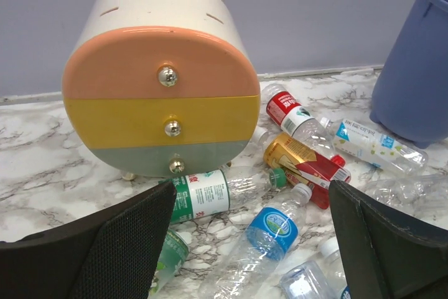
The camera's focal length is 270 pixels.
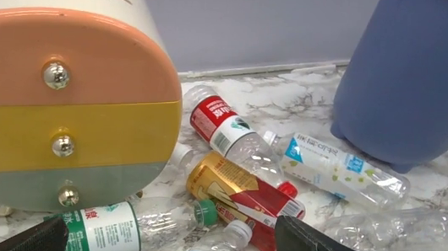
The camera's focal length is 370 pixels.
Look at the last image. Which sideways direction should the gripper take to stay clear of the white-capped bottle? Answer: left
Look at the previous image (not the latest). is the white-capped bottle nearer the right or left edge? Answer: right
